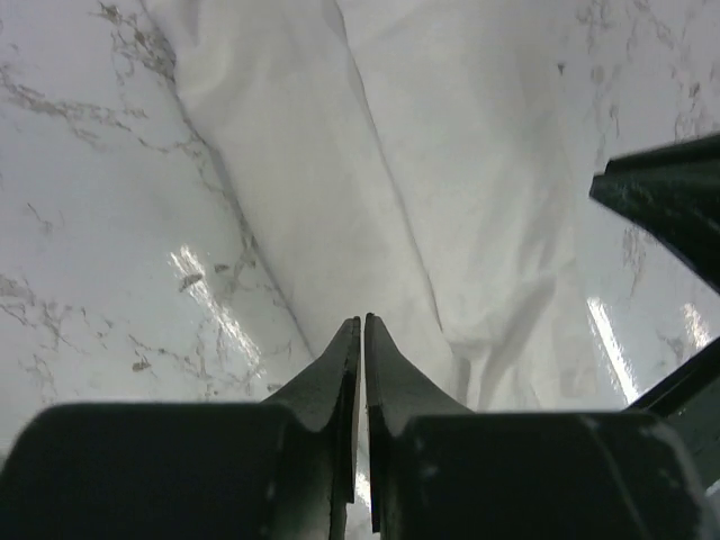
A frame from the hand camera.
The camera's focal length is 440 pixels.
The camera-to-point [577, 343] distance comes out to 369 millimeters.
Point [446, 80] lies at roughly 287 millimeters from the camera.
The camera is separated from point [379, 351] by 112 millimeters.
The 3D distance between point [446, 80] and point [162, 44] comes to 171 millimeters.
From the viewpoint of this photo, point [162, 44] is 241 millimeters away.
